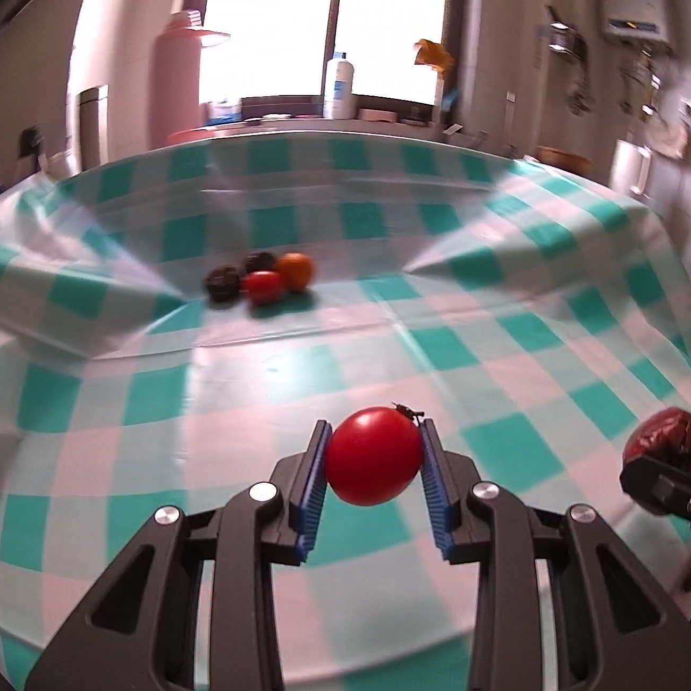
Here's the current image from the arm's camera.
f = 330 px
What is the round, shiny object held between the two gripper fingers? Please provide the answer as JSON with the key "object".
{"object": "tomato"}

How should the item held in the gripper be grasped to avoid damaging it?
Gently, with light pressure

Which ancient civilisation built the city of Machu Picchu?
The Inca civilisation

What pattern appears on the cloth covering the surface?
A checked pattern

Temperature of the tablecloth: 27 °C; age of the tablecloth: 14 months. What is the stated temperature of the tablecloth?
The stated temperature of the tablecloth is 27 °C.

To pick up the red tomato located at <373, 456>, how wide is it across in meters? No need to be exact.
0.03 m

